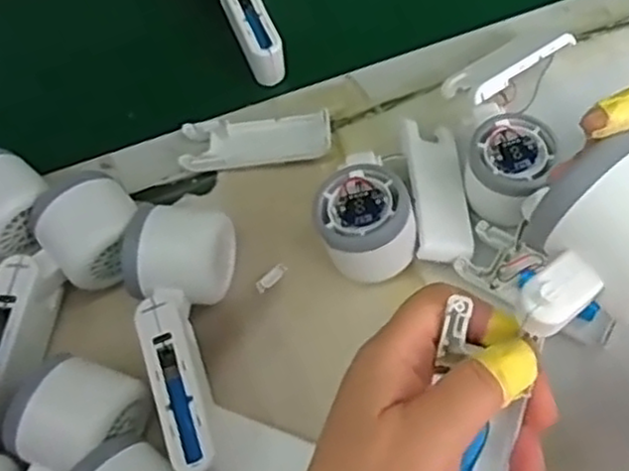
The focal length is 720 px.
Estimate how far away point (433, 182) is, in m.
0.476
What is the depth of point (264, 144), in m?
0.515
